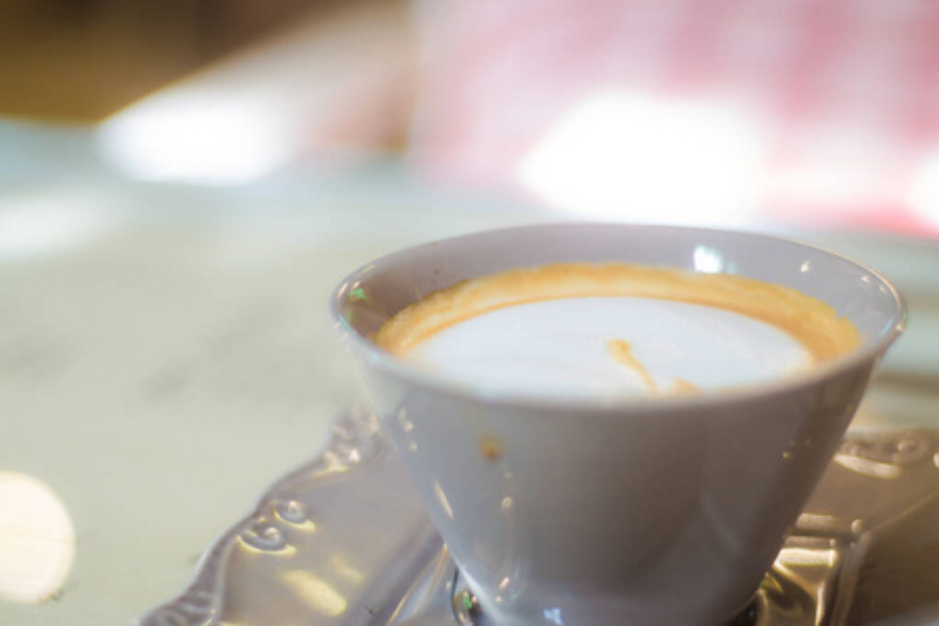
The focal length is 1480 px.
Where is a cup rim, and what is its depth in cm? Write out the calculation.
Location: (614, 401)
Endpoints: (339, 330), (894, 339)
Span in pixels = √((894 − 339)² + (339 − 330)²) = 555 px
Actual span ≈ 8.2 cm
Depth = focal length × actual span ÷ span in pixels = 1480 × 8.2 ÷ 555 = 21.9 cm
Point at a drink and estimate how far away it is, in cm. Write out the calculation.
Location: (614, 330)
Endpoints: (380, 330), (856, 330)
Span in pixels = 856 − 380 = 476 px
Actual span ≈ 8.5 cm
Depth = focal length × actual span ÷ span in pixels = 1480 × 8.5 ÷ 476 = 26.4 cm
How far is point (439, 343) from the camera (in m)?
0.260
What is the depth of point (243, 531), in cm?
26.1
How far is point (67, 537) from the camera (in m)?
0.271
